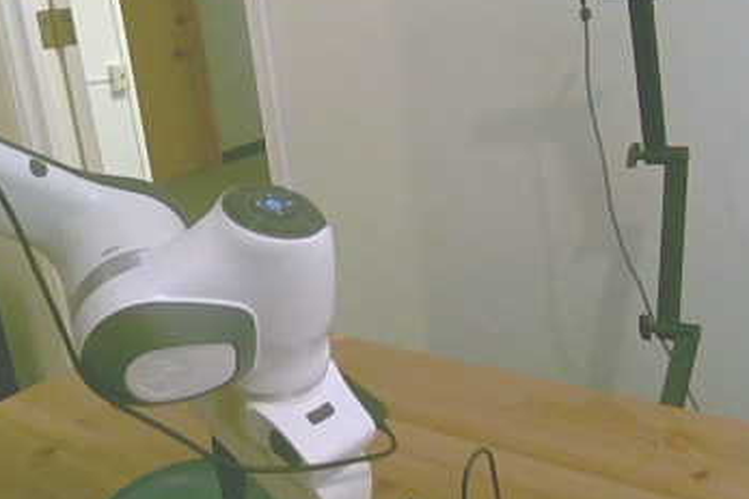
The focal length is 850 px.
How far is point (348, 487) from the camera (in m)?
0.60
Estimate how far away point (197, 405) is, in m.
0.72
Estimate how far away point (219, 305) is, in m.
0.53
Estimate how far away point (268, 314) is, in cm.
54.9
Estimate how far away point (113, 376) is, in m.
0.52
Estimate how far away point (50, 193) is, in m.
0.57
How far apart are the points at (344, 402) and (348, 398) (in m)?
0.005
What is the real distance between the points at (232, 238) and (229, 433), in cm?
22.6
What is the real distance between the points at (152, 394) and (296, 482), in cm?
15.4
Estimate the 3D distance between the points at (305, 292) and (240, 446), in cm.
19.4
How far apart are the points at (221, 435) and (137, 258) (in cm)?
22.1
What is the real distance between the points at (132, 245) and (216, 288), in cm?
7.1
